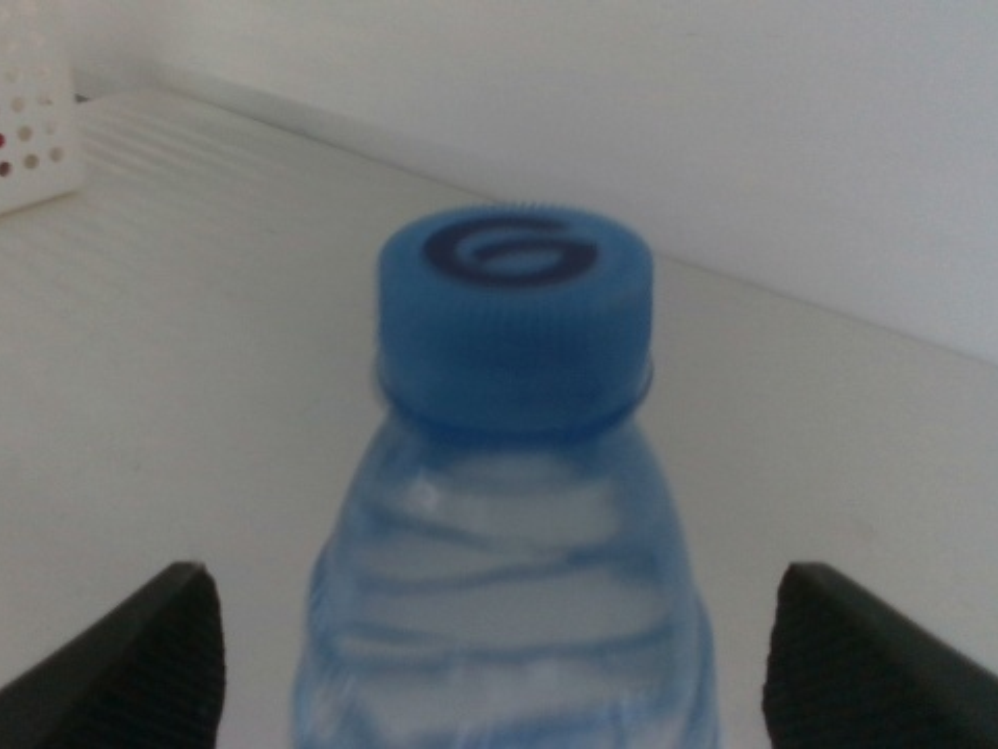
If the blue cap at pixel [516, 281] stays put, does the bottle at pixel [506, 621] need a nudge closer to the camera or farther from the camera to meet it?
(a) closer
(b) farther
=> b
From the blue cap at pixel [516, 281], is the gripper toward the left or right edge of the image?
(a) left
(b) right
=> a
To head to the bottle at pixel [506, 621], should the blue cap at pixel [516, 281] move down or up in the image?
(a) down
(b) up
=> a
